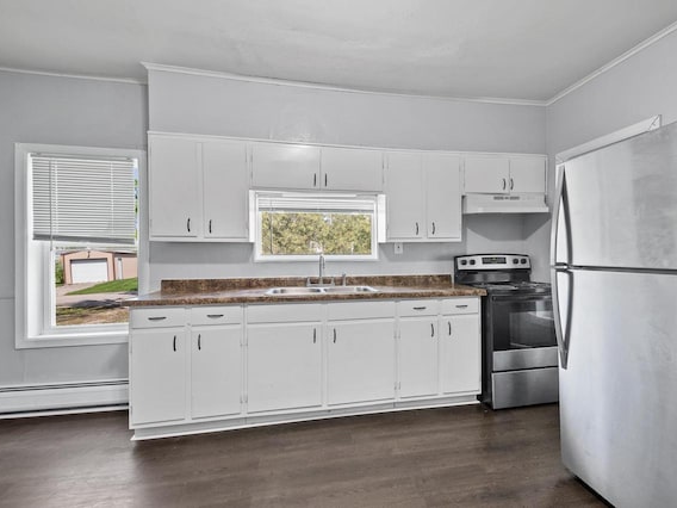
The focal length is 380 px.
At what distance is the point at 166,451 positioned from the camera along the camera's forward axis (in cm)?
246

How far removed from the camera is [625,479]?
5.49ft

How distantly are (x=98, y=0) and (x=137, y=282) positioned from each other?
2030 millimetres

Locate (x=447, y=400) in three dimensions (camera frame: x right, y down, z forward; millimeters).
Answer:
(893, 1190, 3074)

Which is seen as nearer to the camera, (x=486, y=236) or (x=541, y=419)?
(x=541, y=419)

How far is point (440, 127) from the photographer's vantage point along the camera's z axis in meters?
3.62

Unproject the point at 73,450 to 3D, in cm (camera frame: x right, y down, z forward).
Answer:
(-169, 125, 251)

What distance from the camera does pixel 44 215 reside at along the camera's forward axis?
320cm

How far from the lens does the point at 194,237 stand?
3060mm

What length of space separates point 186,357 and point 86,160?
1.91 meters

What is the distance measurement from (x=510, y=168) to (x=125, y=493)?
3709 millimetres

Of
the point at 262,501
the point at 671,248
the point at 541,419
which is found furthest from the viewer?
the point at 541,419

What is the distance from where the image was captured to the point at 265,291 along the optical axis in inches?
125

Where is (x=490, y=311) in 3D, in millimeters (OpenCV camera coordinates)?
(1220, 463, 3004)

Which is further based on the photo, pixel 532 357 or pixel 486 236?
pixel 486 236

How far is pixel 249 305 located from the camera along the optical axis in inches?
108

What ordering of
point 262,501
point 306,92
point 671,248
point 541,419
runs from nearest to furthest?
point 671,248 < point 262,501 < point 541,419 < point 306,92

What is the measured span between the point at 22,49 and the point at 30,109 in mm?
478

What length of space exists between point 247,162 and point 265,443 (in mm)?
2071

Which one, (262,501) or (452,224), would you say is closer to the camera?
(262,501)

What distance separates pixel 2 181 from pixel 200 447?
8.54 feet

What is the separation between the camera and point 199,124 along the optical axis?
3203 mm

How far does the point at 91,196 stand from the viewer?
326 cm
